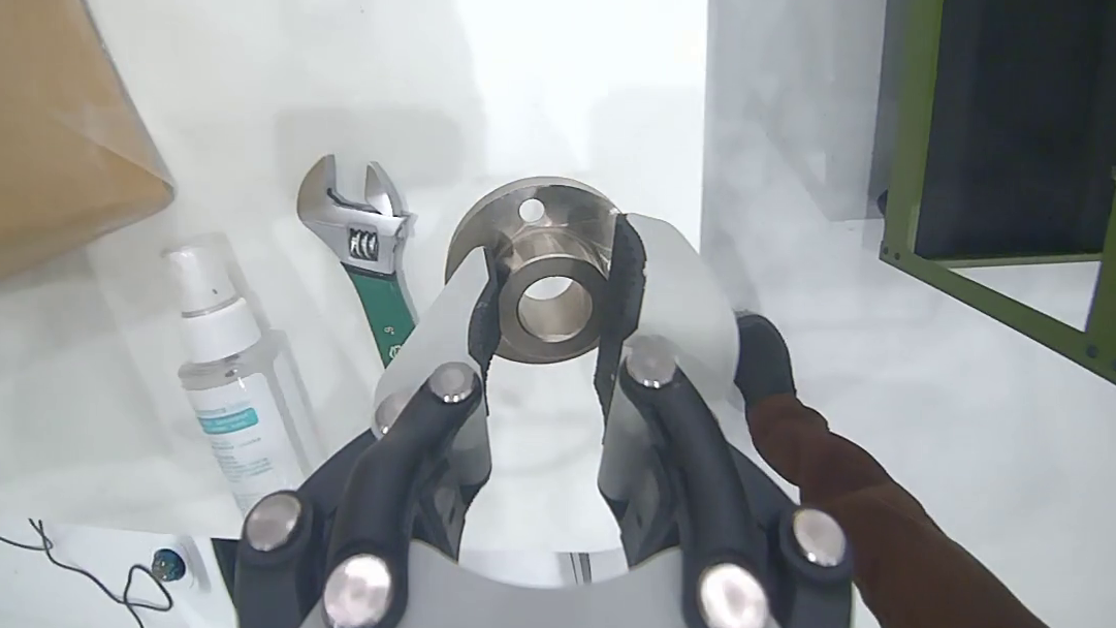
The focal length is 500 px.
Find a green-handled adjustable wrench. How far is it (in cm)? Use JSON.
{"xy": [369, 271], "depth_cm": 20.1}
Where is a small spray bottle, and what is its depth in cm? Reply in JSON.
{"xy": [218, 371], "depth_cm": 19.3}
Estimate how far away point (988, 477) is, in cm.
92.6
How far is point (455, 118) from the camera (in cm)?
18.6
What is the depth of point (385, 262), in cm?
19.8
